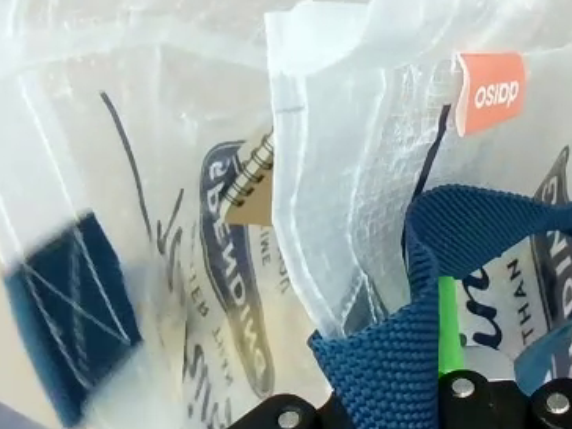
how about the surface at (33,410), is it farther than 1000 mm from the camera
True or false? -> false
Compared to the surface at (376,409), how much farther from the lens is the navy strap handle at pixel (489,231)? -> Roughly 38 mm.
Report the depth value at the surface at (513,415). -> 96 mm or so.
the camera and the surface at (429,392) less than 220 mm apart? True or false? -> true
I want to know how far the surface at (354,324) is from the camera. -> Roughly 108 mm from the viewpoint.
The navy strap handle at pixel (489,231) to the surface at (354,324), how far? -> approx 47 mm
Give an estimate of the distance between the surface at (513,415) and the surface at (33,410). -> About 708 mm.
